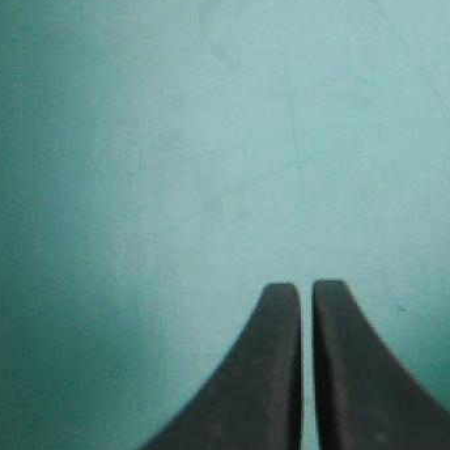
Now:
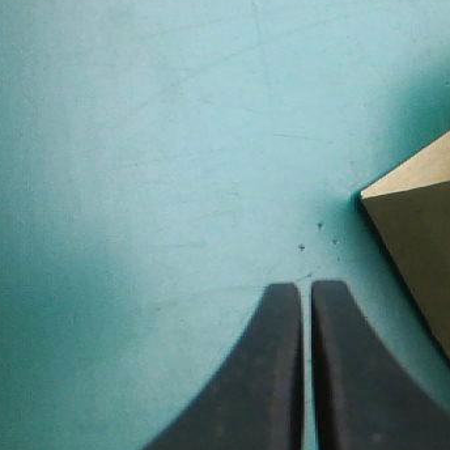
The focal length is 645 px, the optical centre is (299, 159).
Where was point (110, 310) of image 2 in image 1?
[142, 418]
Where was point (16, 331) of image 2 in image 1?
[54, 435]
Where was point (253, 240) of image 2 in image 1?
hidden
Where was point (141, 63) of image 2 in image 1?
[186, 182]
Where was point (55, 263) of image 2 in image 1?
[95, 370]
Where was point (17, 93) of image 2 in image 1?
[74, 210]
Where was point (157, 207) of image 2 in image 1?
[192, 318]
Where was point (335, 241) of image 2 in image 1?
hidden
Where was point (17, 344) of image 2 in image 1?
[54, 448]
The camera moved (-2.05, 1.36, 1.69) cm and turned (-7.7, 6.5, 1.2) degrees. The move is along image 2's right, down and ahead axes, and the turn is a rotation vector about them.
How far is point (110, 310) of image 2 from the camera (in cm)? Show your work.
Match in image 1: (142, 418)
Lens distortion: small
Corrected for the turn = (142, 418) rotated by (7.7, -6.5, -1.2) degrees = (75, 333)
Disparity in x = 75 - 110 = -35 px
Pixels from centre = 75 - 299 = -224 px
Depth = (focal length * move right - pixels from centre * move ahead) / disparity = (645 * (-2.05) - (-224) * 1.69) / (-35) = (-1322.25 - (-378.56)) / (-35) = -943.69 / (-35) = 27.0 cm
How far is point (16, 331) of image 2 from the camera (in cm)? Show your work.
Match in image 1: (54, 435)
Lens distortion: small
Corrected for the turn = (54, 435) rotated by (7.7, -6.5, -1.2) degrees = (-14, 354)
Disparity in x = -14 - 16 = -30 px
Pixels from centre = -14 - 299 = -313 px
Depth = (focal length * move right - pixels from centre * move ahead) / disparity = (645 * (-2.05) - (-313) * 1.69) / (-30) = (-1322.25 - (-528.97)) / (-30) = -793.28 / (-30) = 26.4 cm
